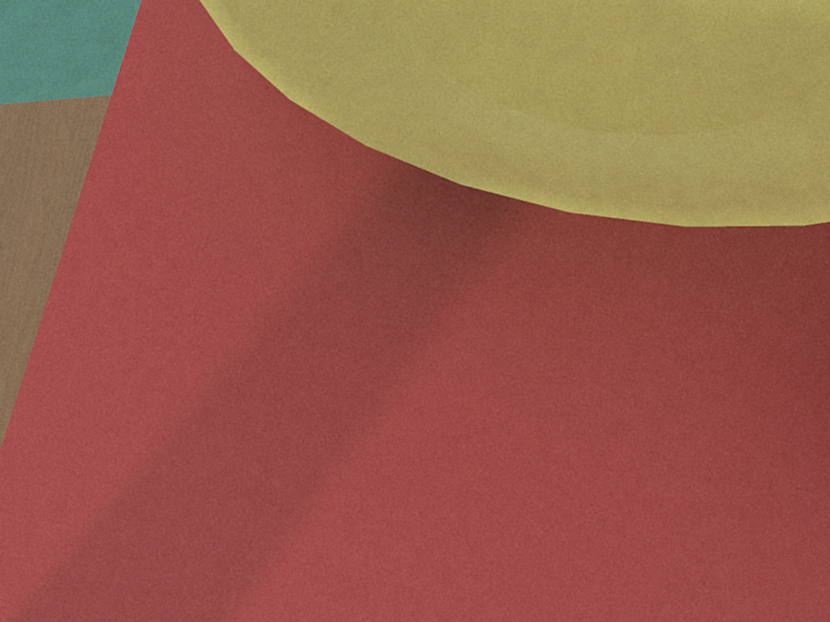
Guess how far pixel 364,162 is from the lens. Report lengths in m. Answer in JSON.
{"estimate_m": 0.128}

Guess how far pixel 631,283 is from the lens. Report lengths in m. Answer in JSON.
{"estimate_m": 0.113}

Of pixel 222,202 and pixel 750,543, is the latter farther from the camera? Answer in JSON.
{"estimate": false}

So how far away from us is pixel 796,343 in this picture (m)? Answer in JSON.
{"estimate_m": 0.108}

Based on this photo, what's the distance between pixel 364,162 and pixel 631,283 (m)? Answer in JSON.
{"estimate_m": 0.047}

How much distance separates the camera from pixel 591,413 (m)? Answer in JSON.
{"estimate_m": 0.102}

